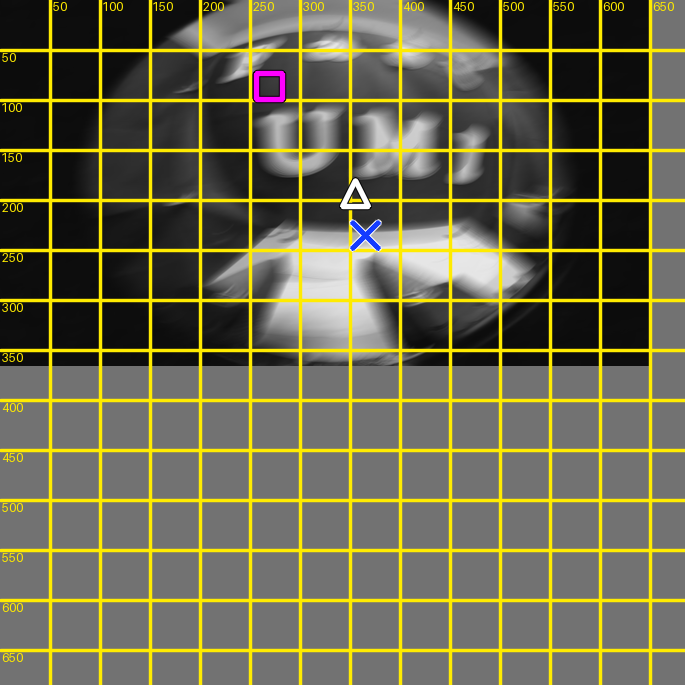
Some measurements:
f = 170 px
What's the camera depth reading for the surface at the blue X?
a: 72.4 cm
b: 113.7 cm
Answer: a: 72.4 cm
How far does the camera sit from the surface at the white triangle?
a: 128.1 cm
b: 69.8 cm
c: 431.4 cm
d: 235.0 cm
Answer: b: 69.8 cm
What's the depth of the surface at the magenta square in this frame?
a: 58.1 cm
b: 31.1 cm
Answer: a: 58.1 cm
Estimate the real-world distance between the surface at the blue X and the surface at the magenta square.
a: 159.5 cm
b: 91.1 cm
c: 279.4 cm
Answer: b: 91.1 cm
